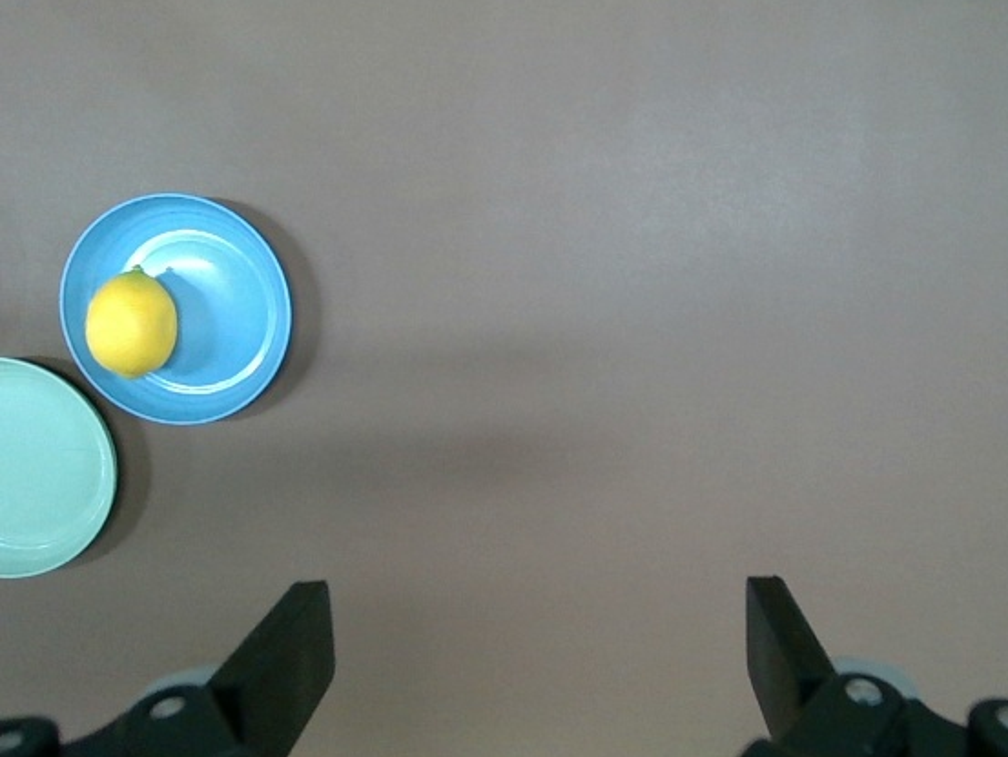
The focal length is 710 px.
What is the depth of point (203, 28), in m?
0.59
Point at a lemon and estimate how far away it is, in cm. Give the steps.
Pixel: (132, 320)
Edge pixels: (97, 360), (165, 291)
Size in pixels = sqrt((165 - 97)^2 + (360 - 291)^2) = 97 px
Actual size: about 7.4 cm
Distance = focal length * actual size / size in pixels = 710 * 7.4 / 97 = 54.2 cm
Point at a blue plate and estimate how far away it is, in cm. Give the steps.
Pixel: (221, 272)
Edge pixels: (175, 194), (175, 424)
Size in pixels = 424 - 194 = 230 px
Actual size: about 19.7 cm
Distance = focal length * actual size / size in pixels = 710 * 19.7 / 230 = 60.8 cm
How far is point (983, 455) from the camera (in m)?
0.62
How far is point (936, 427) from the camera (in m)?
0.61
